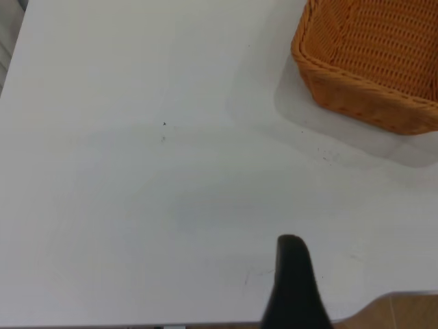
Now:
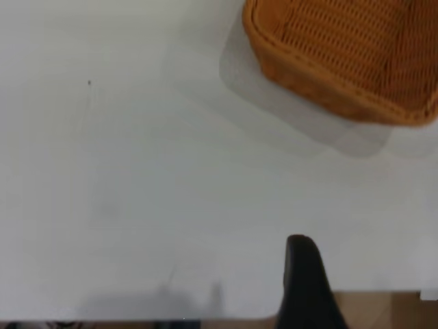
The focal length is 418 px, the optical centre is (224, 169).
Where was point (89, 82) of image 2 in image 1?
[164, 124]
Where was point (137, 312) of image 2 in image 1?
[216, 319]
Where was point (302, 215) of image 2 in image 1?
[367, 224]
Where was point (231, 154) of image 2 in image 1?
[292, 172]
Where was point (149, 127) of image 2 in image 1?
[216, 155]
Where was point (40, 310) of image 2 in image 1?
[129, 319]
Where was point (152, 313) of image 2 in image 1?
[230, 320]
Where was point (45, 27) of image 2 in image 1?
[128, 85]
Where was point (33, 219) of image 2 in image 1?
[121, 238]
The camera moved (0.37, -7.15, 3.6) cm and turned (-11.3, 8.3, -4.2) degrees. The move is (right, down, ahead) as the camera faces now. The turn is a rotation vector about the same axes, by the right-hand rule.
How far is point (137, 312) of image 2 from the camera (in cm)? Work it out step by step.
In image 1: (216, 319)
Lens distortion: small
Without the rotation = (216, 319) rotated by (11.3, -8.3, 4.2) degrees = (149, 229)
Shift in y = 229 − 312 = -83 px
Pixels from centre = 229 − 169 = 60 px
Depth = (focal length × move down − pixels from centre × move ahead) ÷ shift = (418 × (-7.15) − 60 × 3.6) ÷ (-83) = (-2988.7 − 216) ÷ (-83) = -3204.7 ÷ (-83) = 38.6 cm
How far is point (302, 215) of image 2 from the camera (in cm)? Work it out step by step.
In image 1: (367, 224)
Lens distortion: small
Without the rotation = (367, 224) rotated by (11.3, -8.3, 4.2) degrees = (300, 148)
Shift in y = 148 − 215 = -67 px
Pixels from centre = 148 − 169 = -21 px
Depth = (focal length × move down − pixels from centre × move ahead) ÷ shift = (418 × (-7.15) − (-21) × 3.6) ÷ (-67) = (-2988.7 − (-75.6)) ÷ (-67) = -2913.1 ÷ (-67) = 43.5 cm
